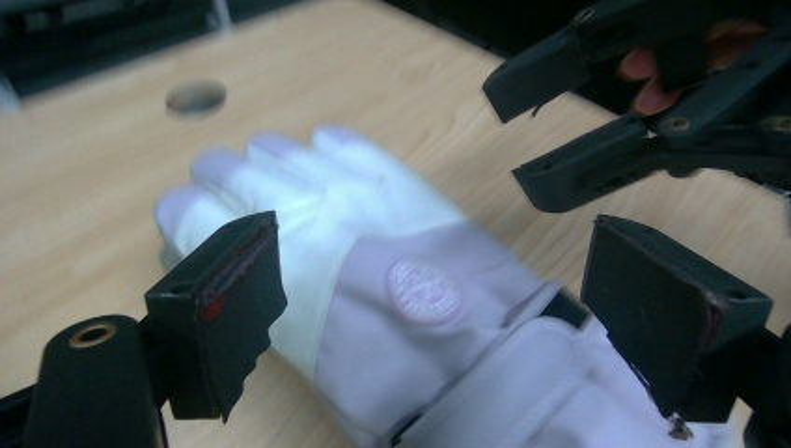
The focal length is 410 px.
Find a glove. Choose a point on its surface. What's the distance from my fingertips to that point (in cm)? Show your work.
Where the fingertips would meet: at (430, 251), depth ≈ 11.4 cm
Glove: at (407, 322), depth ≈ 14.8 cm
Ahead = object depth − fingertip depth = 14.8 − 11.4 = 3.4 cm
Right of the fingertips ≈ -0.5 cm
Down from the fingertips ≈ 2.8 cm
Straight-line distance = √(ahead² + right² + down²) = √(3.4² + (-0.5)² + 2.8²) = 4.4 cm
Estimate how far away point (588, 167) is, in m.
0.117
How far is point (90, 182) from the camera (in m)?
0.281
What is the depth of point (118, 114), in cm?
32.9
